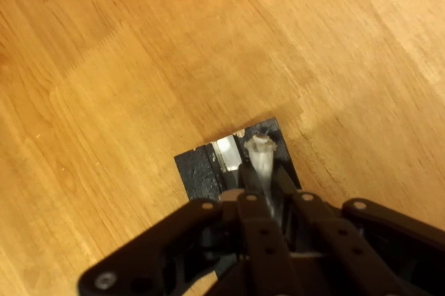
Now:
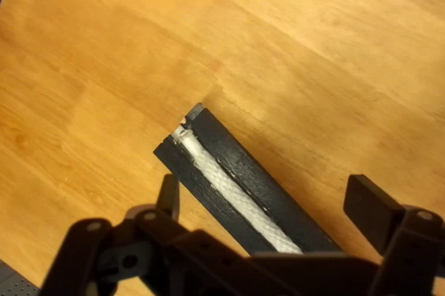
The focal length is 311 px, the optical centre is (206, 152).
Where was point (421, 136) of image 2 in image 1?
out of view
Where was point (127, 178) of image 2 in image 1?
[118, 171]
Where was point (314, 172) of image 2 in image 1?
hidden
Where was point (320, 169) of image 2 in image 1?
hidden
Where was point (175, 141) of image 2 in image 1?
[214, 156]
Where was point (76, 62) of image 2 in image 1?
out of view
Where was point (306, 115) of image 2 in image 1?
[398, 198]
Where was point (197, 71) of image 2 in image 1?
[276, 75]
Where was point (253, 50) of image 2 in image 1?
[368, 80]
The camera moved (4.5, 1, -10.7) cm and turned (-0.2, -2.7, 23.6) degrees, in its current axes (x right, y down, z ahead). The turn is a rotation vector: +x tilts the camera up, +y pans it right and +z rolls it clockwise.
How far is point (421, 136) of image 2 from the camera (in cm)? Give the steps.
Match in image 1: out of view, so can't triangulate
Depth by eye ~ 30.1 cm
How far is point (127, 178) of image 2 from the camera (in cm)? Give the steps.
Match in image 1: (118, 171)
Lens distortion: small
Corrected for the turn = (118, 171) rotated by (0.2, 2.7, -23.6) degrees = (148, 200)
Shift in y = 200 - 178 = 22 px
Pixels from centre = 200 - 152 = 48 px
Depth = (focal length * move down - pixels from centre * move ahead) / shift = (311 * 1 - 48 * (-10.7)) / 22 = (311 - (-513.6)) / 22 = 824.6 / 22 = 37.5 cm
